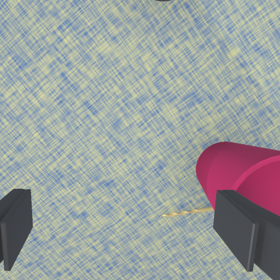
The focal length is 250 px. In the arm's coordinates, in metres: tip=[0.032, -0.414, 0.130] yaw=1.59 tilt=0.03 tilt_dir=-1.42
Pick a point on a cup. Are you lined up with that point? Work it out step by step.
Cup: at (240, 163)
Spot straight below the gripper: (118, 160)
Gap right in the picture ≈ 0.068 m
Gap up in the picture ≈ 0.020 m
Picture right, in the arm's axes = (cos(yaw), sin(yaw)) = (cos(1.59), sin(1.59)) = (-0.019, 1.000)
Picture up, in the arm's axes = (-sin(yaw), cos(yaw)) = (-1.000, -0.019)
Move = gap right × picture right + gap up × picture up = 0.068 × (-0.019, 1.000) + 0.020 × (-1.000, -0.019) = (-0.021, 0.068) m
New position = tip + move = (0.032, -0.414) + (-0.021, 0.068) = (0.011, -0.346) m
Distance to move = √((-0.021)² + 0.068²) = 0.071 m
Lined up (within 0.02 m)? 0.071 ≥ 0.02, so no
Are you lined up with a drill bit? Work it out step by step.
Drill bit: at (191, 211)
Spot straight below the gripper: (118, 160)
Gap right in the picture ≈ 0.064 m
Gap up in the picture ≈ -0.044 m
Picture right, in the arm's axes = (cos(yaw), sin(yaw)) = (cos(1.59), sin(1.59)) = (-0.019, 1.000)
Picture up, in the arm's axes = (-sin(yaw), cos(yaw)) = (-1.000, -0.019)
Move = gap right × picture right + gap up × picture up = 0.064 × (-0.019, 1.000) + (-0.044) × (-1.000, -0.019) = (0.043, 0.065) m
New position = tip + move = (0.032, -0.414) + (0.043, 0.065) = (0.075, -0.349) m
Distance to move = √(0.043² + 0.065²) = 0.078 m
Lined up (within 0.02 m)? 0.078 ≥ 0.02, so no
